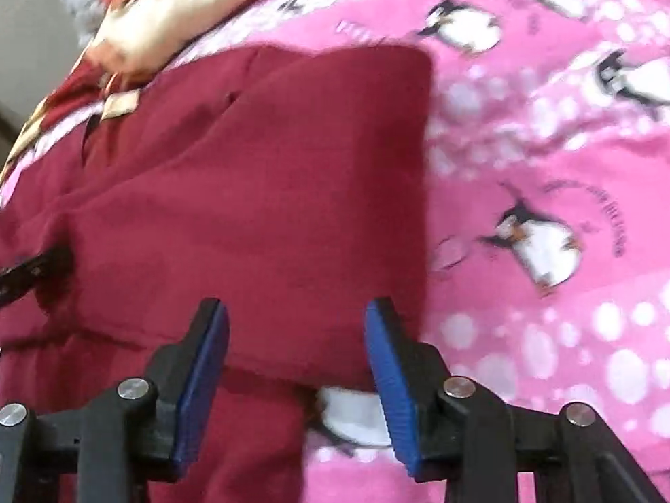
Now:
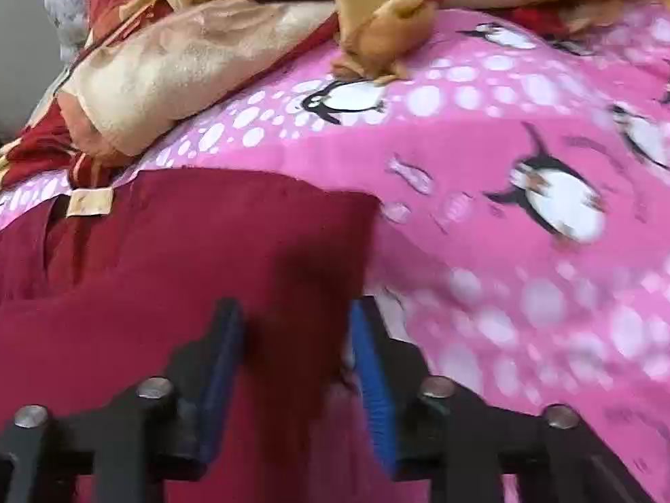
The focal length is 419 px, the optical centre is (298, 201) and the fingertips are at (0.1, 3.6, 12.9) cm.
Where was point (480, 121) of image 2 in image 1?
out of view
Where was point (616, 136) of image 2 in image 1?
out of view
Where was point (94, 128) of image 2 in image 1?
[121, 54]
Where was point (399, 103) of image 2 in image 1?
out of view
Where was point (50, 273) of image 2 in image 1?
[87, 168]
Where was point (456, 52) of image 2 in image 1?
out of view
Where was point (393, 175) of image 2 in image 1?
[341, 35]
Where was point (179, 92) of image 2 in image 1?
[188, 17]
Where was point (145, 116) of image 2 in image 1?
[162, 37]
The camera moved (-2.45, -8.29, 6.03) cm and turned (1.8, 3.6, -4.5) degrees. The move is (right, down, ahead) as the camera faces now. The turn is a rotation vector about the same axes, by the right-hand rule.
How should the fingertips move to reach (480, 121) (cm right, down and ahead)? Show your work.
Same point in image 1: out of view, so can't triangulate
Estimated depth ≈ 18.1 cm
Right of the camera ≈ 8.5 cm
Down from the camera ≈ -3.8 cm
Offset = (right, down, depth) - fingertips = (8.5, -3.8, 18.1) - (0.1, 3.6, 12.9) = (8.4, -7.4, 5.2) cm
Would the fingertips close on that exact spot? no
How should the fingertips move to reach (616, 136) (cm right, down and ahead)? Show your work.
Same point in image 1: out of view, so can't triangulate
Estimated depth ≈ 16.1 cm
Right of the camera ≈ 15.7 cm
Down from the camera ≈ -3.2 cm
Offset = (right, down, depth) - fingertips = (15.7, -3.2, 16.1) - (0.1, 3.6, 12.9) = (15.6, -6.8, 3.2) cm
Would the fingertips close on that exact spot? no
